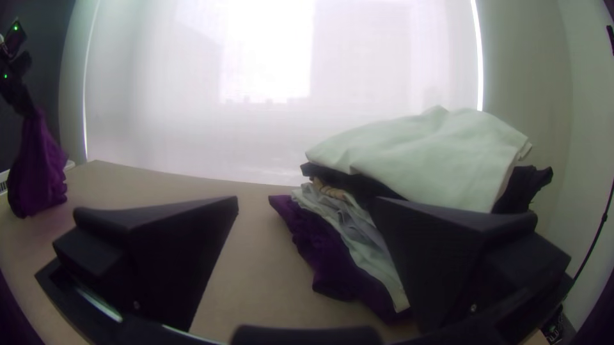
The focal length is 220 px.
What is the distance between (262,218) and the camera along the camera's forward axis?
396mm

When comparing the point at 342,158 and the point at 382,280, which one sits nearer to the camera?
the point at 382,280

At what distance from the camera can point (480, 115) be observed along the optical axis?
0.707 feet

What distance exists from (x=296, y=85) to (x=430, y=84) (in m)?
0.445

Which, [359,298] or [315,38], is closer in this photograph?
[359,298]

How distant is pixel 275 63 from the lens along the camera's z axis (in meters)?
0.642

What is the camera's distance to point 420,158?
0.164 metres

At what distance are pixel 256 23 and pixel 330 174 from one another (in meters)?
0.577

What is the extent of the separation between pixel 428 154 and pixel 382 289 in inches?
5.21

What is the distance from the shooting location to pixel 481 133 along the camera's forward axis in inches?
6.26

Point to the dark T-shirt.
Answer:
[36, 169]

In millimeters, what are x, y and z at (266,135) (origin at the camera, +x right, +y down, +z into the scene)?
(-129, -36, 680)

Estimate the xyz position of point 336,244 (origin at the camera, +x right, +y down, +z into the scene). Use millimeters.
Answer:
(35, 121, 252)

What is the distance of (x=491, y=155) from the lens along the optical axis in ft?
0.418

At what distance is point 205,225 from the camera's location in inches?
2.89

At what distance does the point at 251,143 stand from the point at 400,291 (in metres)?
0.611

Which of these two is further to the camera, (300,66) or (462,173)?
(300,66)

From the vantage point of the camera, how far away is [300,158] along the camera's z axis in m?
0.686

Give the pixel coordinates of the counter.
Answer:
(255, 275)
